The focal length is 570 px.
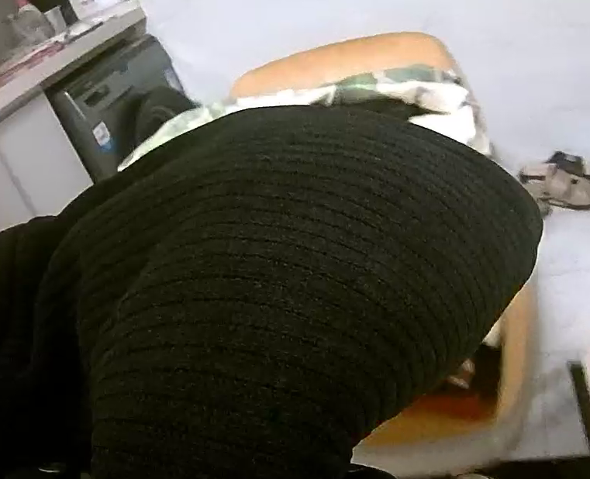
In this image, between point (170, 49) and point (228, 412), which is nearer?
point (228, 412)

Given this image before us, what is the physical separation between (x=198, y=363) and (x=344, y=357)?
2.1cm

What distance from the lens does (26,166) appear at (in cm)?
142.7

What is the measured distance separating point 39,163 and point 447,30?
4.452 feet

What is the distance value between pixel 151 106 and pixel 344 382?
1.97 m

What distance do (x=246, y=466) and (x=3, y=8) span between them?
2.37m

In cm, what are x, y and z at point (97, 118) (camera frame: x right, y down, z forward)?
(-58.8, -37.9, 167.7)

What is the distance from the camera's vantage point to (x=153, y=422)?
79 mm

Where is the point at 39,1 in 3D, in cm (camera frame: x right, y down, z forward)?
(-101.0, -102.1, 211.3)

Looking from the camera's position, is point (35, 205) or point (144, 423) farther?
point (35, 205)

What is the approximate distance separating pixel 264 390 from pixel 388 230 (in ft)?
0.10

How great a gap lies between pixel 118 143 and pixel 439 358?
1777 mm

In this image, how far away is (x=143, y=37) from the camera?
206.7cm

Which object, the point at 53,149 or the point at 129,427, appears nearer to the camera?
the point at 129,427

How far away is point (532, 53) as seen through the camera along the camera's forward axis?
1790 mm

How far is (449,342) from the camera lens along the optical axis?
9.2cm

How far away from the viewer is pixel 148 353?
0.08 meters

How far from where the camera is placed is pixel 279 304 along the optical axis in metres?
0.08

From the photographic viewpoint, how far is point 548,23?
5.630ft

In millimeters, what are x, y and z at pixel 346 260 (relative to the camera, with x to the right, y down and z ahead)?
(8, 3, 85)

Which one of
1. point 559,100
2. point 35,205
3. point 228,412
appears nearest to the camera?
point 228,412

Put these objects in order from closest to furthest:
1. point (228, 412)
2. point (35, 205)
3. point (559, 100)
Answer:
point (228, 412)
point (35, 205)
point (559, 100)

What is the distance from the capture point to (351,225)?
8.8 centimetres
